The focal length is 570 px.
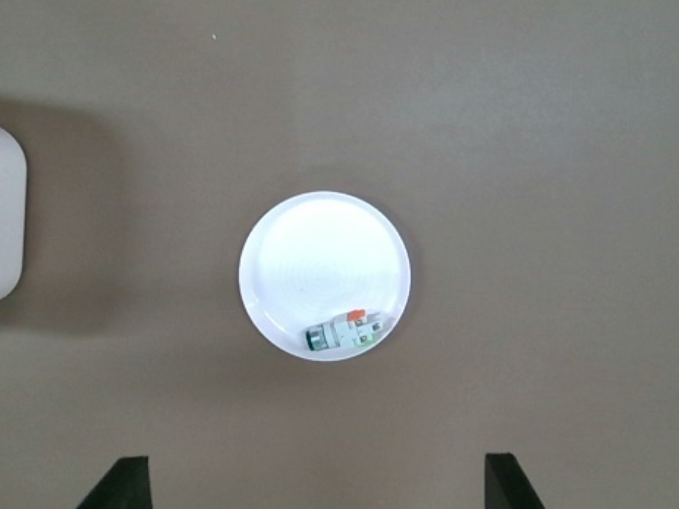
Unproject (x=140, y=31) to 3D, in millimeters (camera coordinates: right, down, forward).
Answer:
(-212, -237, 607)

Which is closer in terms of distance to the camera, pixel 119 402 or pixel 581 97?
pixel 581 97

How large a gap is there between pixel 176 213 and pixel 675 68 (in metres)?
0.554

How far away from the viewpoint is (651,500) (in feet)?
2.109

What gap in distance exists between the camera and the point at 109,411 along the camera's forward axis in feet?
2.177

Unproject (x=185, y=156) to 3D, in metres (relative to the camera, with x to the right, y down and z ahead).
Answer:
(-0.167, -0.107, 0.622)

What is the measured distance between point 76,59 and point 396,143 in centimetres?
35.5

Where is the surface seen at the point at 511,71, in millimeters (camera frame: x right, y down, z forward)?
(181, -193, 591)

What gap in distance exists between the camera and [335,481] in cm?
66.0

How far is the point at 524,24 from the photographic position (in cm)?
58.4

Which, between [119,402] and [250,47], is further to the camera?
[119,402]

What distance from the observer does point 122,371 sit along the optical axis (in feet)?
2.154

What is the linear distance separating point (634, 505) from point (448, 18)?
589 millimetres

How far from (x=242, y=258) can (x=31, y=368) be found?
28.7 centimetres

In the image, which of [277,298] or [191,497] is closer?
[277,298]

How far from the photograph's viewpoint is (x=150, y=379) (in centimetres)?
65.6

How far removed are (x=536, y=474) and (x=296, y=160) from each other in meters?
0.450

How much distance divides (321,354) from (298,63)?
31.2 cm

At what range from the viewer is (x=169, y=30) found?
0.605m

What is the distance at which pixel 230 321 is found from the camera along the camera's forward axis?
2.107ft

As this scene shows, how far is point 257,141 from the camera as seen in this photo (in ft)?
2.018
